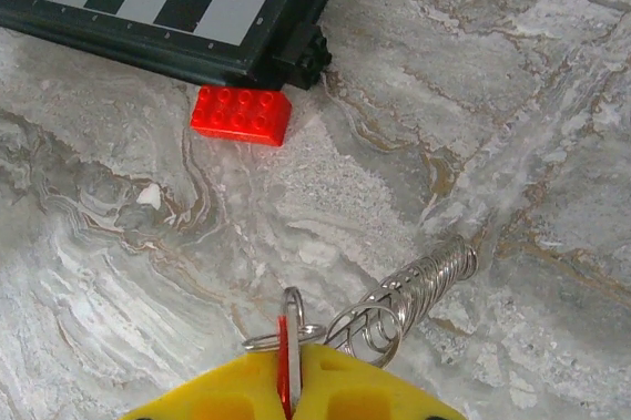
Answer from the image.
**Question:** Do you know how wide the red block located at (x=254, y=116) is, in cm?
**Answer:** Maybe 3.3 cm.

